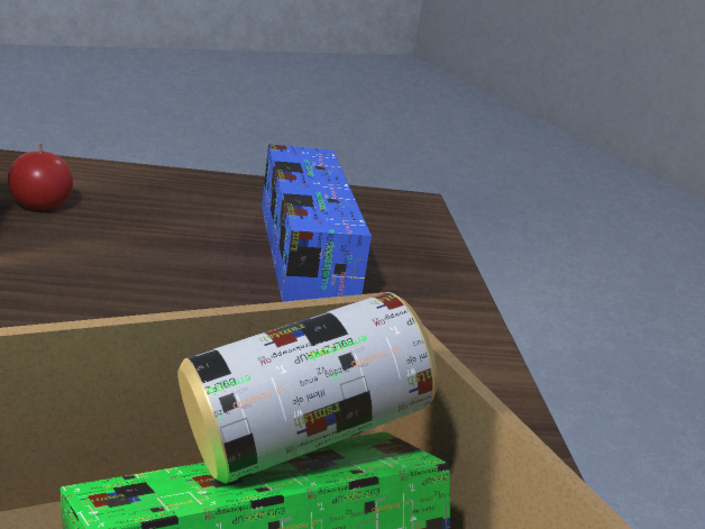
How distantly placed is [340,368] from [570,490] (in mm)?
127

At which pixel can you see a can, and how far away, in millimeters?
[307, 385], 471 millimeters

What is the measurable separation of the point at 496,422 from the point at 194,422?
160 mm

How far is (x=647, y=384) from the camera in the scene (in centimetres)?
221.7

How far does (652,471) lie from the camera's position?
74.66 inches

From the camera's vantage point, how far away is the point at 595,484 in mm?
1828

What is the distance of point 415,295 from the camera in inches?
35.85

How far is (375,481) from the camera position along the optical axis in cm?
49.1

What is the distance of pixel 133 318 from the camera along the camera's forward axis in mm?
553

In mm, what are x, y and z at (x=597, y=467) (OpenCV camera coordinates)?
(484, 401, 1881)

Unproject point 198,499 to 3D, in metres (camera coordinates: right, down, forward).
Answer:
(-0.075, 0.114, 0.467)

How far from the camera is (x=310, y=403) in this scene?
1.546 feet

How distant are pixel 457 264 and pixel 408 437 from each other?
410 mm

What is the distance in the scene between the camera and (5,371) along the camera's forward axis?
0.526m

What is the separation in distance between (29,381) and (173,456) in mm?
108
